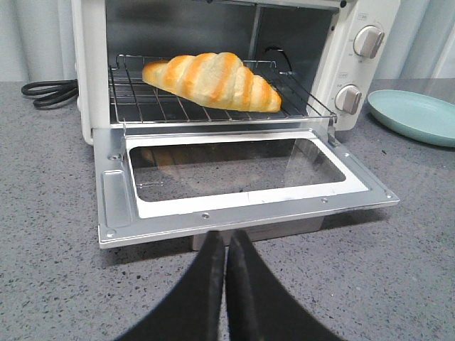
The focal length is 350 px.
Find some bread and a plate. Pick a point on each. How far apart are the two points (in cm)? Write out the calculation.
Bread: at (212, 79), depth ≈ 34.7 cm
Plate: at (422, 117), depth ≈ 63.6 cm
Difference across the image ≈ 36.5 cm
Depth difference = 63.6 − 34.7 = 28.9 cm
Distance = √(difference across the image² + depth difference²) = √(36.5² + 28.9²) = 46.6 cm
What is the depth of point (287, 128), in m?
0.450
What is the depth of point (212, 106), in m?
0.357
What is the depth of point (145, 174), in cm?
39.6
